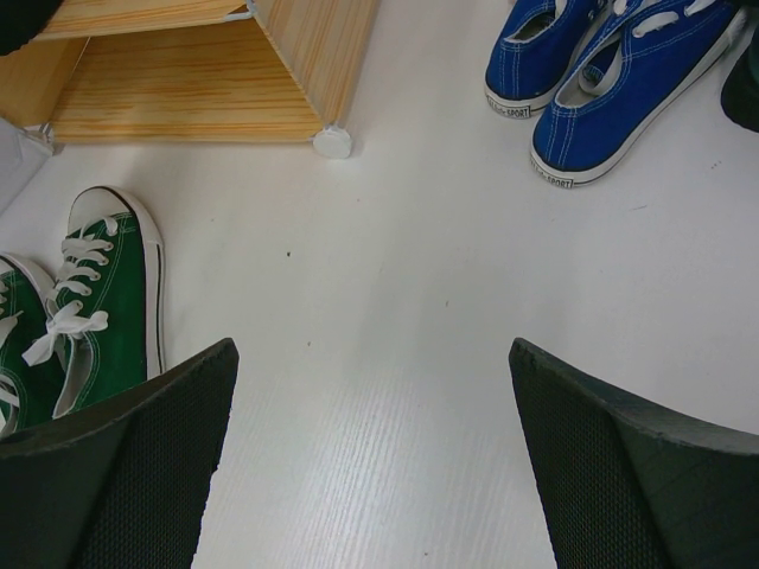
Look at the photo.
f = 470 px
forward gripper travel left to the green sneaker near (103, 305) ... 16.8 cm
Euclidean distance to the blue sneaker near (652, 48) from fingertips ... 34.0 cm
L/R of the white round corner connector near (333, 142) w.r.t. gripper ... Left
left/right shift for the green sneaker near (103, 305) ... 23.6 cm to the left
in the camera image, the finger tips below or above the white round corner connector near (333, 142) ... Below
